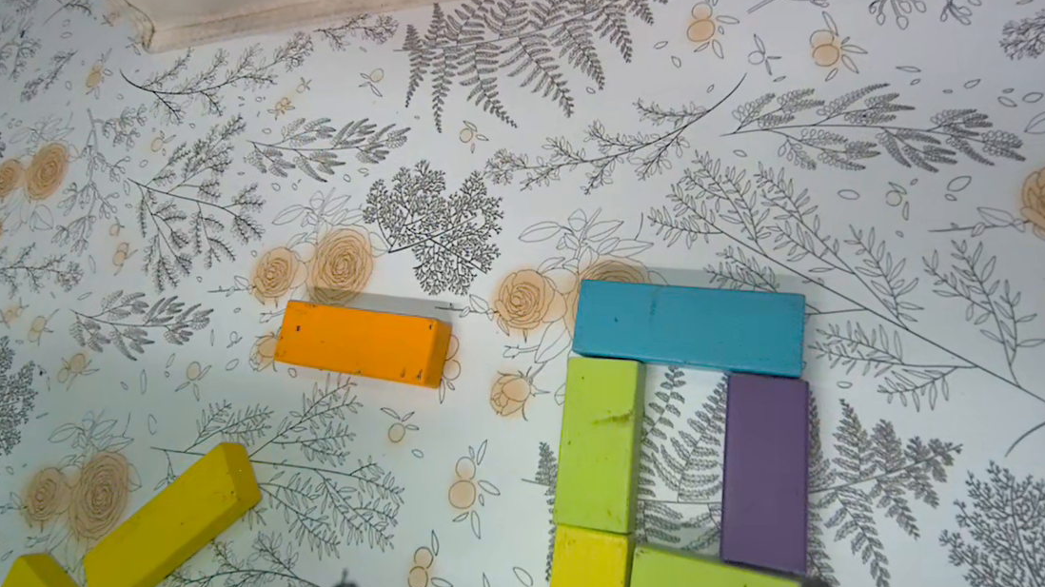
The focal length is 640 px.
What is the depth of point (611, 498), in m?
0.24
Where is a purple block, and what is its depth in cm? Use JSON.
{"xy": [767, 403], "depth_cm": 23.2}
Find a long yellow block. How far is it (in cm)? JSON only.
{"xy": [215, 491], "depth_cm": 29.7}
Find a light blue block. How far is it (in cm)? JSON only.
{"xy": [640, 321], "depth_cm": 25.7}
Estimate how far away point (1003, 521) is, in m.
0.21
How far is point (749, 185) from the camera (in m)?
0.27
